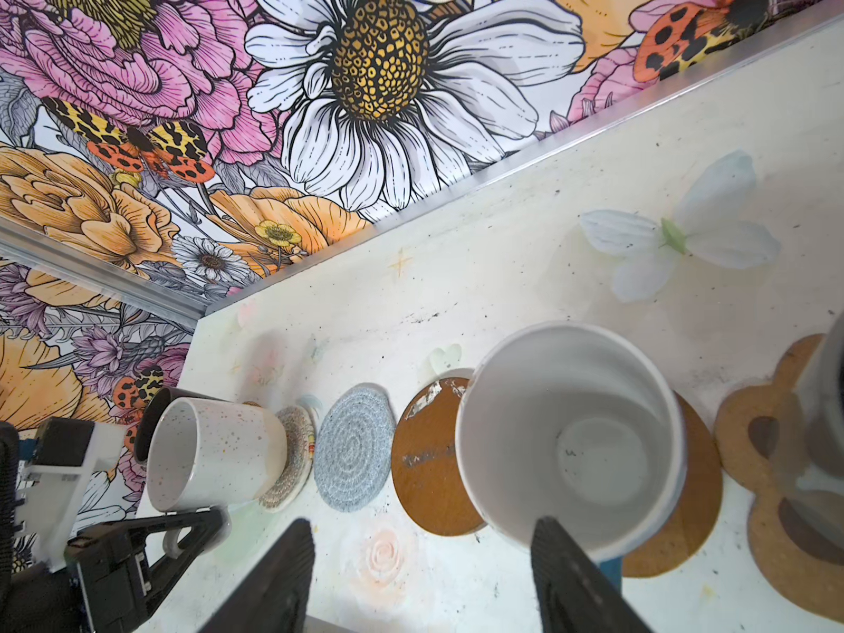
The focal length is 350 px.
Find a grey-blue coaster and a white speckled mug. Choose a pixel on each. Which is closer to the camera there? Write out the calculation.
Grey-blue coaster: at (356, 429), depth ≈ 34.6 cm
White speckled mug: at (219, 444), depth ≈ 30.9 cm
Comparison: 30.9 < 34.6
Answer: white speckled mug
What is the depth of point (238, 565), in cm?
38.9
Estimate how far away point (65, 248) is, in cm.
59.3
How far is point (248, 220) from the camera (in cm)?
50.7
